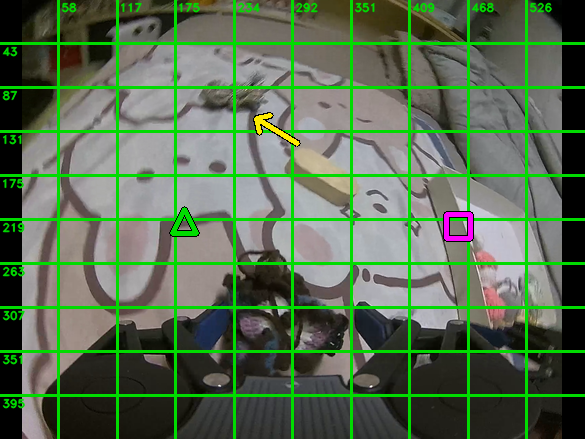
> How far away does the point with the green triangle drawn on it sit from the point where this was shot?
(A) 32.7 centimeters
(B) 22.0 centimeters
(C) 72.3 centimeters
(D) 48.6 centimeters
B
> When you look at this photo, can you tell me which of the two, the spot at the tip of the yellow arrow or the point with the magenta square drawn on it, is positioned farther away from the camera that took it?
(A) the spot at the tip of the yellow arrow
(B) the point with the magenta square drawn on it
A
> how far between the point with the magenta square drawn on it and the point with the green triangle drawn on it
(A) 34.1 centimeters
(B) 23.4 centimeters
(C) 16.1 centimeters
A
